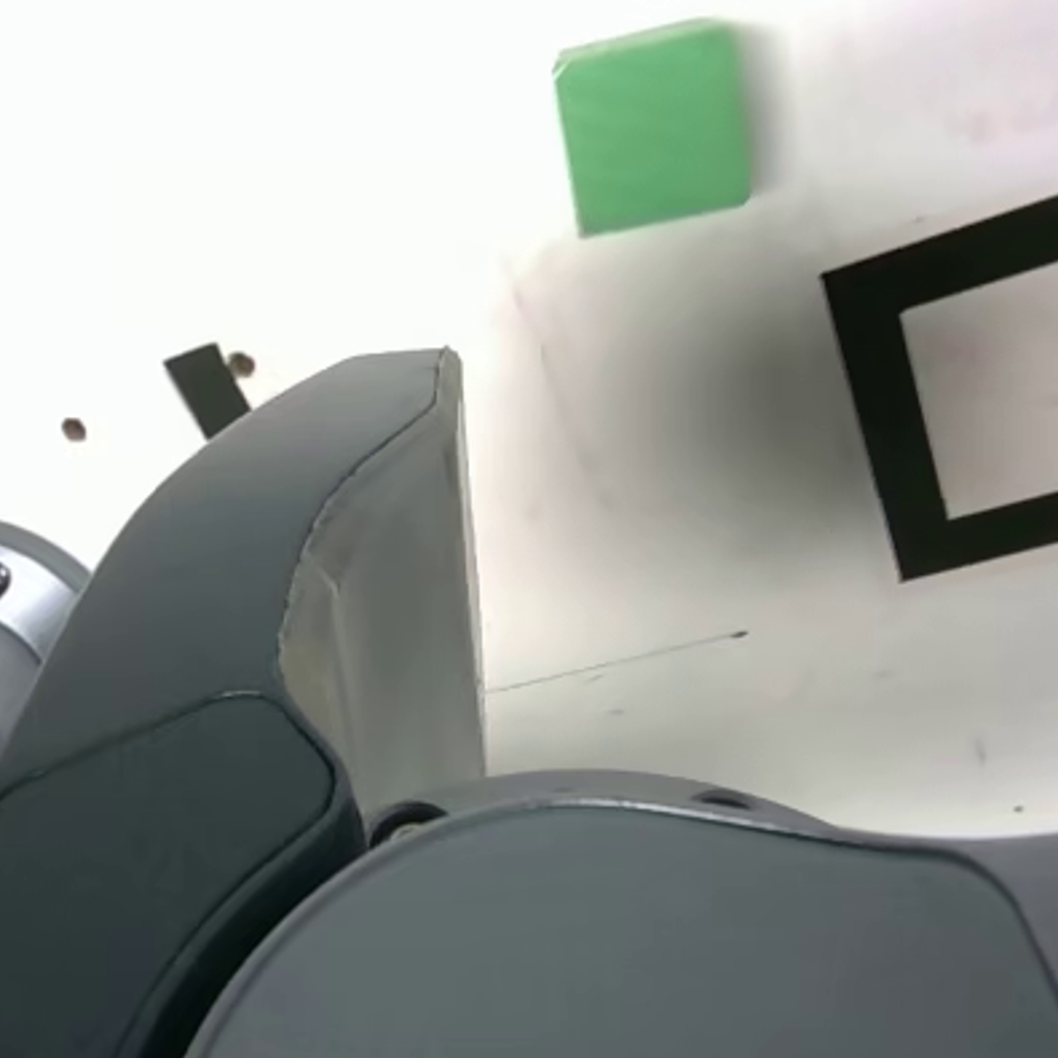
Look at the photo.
Prompt: In the image, should the green cube at x=654, y=113 move up or down to reach the narrow black strip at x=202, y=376?
Response: down

Prompt: if the fingers only open to 5.9 cm, is the green cube at x=654, y=113 too wide for them?
Response: No

Prompt: Keeping the green cube at x=654, y=113 where it is, which way must the narrow black strip be moved to reach it, right or left?
Response: right

